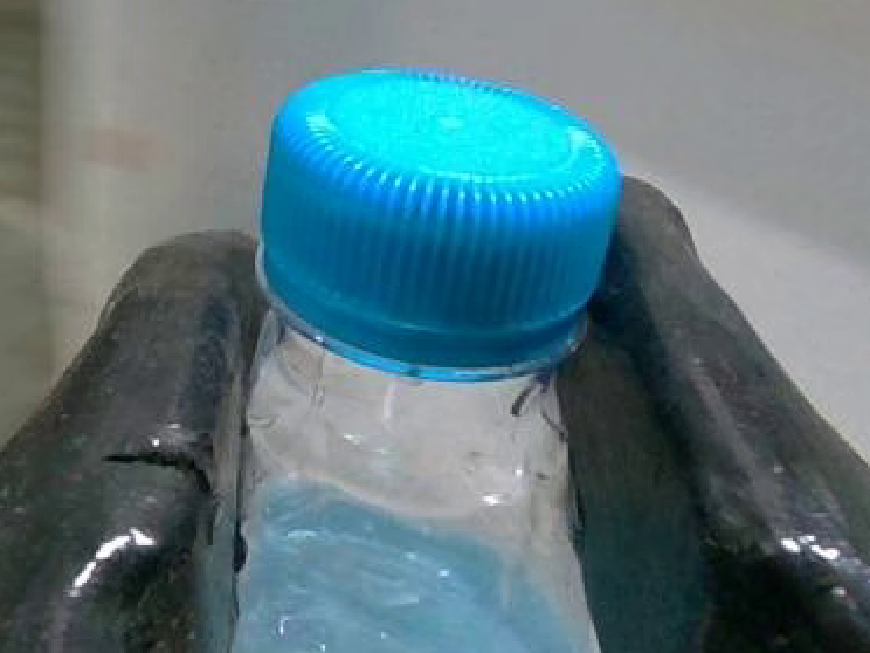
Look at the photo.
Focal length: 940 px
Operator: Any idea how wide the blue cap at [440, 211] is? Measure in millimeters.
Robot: 28mm
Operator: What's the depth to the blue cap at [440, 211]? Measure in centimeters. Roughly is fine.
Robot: 7cm
